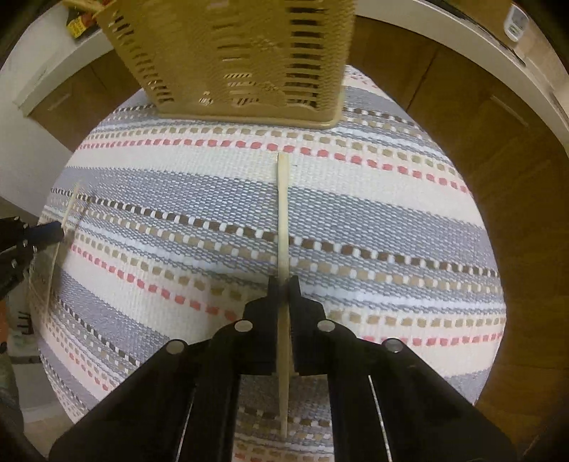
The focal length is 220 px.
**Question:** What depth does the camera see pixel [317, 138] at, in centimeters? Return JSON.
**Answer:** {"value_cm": 15.9}

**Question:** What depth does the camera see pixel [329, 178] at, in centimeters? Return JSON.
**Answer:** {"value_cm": 14.9}

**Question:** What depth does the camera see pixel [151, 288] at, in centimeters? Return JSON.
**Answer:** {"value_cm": 13.7}

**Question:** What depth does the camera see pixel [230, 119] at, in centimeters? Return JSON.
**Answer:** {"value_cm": 16.6}

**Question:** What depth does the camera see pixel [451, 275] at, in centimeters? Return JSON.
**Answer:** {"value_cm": 12.4}

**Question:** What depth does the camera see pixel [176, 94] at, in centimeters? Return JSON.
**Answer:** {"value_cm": 14.6}

